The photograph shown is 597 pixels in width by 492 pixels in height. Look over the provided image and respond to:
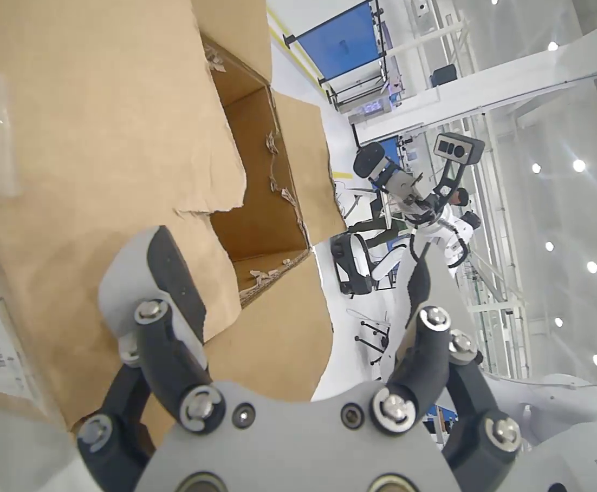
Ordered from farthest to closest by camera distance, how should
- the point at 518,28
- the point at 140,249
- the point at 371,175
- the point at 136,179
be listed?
the point at 518,28, the point at 371,175, the point at 136,179, the point at 140,249

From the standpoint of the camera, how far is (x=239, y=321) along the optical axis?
0.200 metres

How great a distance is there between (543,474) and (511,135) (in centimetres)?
689.6

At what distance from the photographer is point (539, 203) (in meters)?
5.118

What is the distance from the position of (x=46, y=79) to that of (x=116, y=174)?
4.7 centimetres

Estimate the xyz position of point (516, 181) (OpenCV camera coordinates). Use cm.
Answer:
(461.1, -137.1, 522.0)

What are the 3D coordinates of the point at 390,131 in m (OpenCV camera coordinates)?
(1.925, -2.397, 5.280)

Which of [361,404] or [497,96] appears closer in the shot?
[361,404]

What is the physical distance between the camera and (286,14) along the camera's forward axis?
2506 mm

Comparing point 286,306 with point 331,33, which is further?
point 331,33

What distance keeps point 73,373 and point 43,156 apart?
0.089 metres

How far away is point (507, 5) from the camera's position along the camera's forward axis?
4115 millimetres

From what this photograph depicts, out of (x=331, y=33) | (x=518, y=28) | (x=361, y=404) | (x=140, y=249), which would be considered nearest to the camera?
(x=361, y=404)

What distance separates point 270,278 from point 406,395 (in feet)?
0.681

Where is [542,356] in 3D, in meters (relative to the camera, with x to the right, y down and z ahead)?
(5.544, 2.560, 5.594)

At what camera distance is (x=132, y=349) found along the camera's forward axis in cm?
8.2

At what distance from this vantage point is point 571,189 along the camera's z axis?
4.672 meters

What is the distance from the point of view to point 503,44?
173.29 inches

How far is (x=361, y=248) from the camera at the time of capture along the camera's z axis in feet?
9.660

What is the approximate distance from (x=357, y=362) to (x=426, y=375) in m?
3.363

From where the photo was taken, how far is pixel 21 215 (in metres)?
0.092

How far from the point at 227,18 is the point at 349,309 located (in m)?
3.144

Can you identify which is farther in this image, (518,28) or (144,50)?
(518,28)
